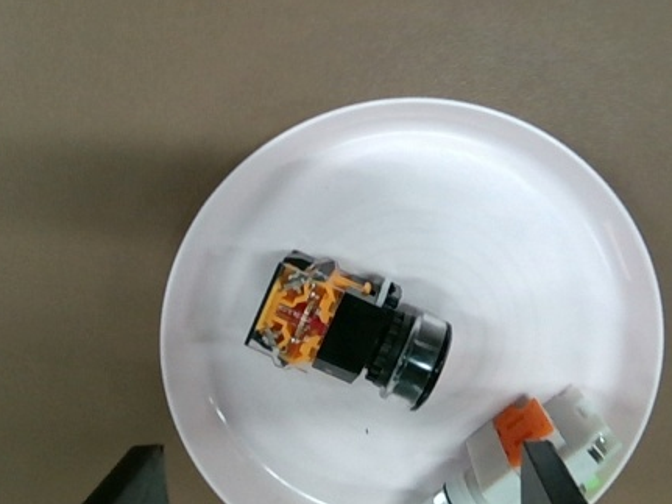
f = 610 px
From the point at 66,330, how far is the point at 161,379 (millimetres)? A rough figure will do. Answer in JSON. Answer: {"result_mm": 42}
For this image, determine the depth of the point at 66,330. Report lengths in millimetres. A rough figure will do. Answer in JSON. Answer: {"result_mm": 247}
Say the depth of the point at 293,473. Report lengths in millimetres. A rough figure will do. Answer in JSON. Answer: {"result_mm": 248}
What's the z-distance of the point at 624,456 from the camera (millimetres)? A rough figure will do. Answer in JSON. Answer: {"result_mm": 221}
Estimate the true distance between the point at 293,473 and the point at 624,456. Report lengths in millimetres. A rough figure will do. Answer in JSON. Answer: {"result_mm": 129}
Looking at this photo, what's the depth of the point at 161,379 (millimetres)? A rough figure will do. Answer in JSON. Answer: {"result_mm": 249}
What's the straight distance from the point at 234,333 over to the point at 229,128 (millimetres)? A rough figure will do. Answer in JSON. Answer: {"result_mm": 78}
